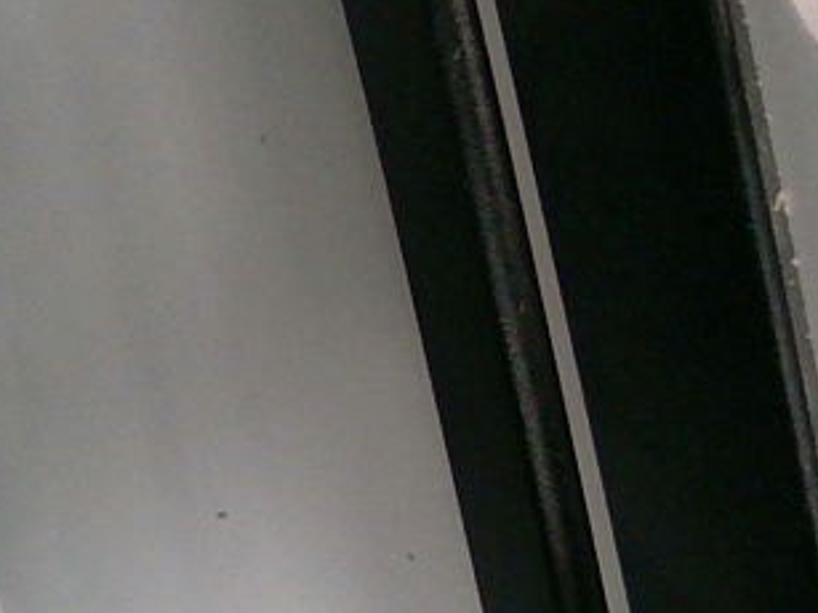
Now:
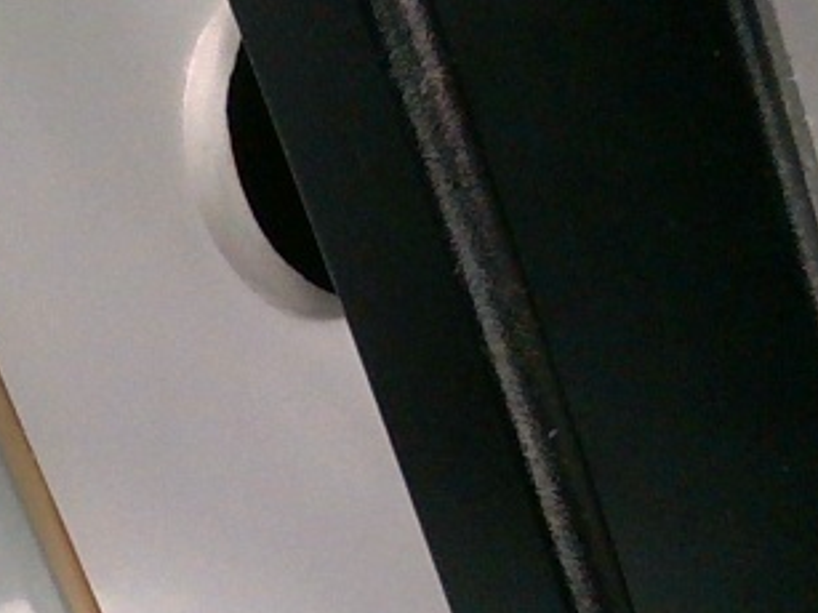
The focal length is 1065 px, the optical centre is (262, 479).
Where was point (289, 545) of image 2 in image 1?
hidden
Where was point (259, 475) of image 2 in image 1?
hidden
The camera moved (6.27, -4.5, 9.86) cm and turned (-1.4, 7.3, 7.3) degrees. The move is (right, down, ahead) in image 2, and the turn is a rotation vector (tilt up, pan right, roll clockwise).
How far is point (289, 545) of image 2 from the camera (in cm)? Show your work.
Same point in image 1: hidden, so can't triangulate
Depth ~ 15.1 cm
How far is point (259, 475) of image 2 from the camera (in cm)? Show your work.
Same point in image 1: hidden, so can't triangulate
Depth ~ 14.9 cm
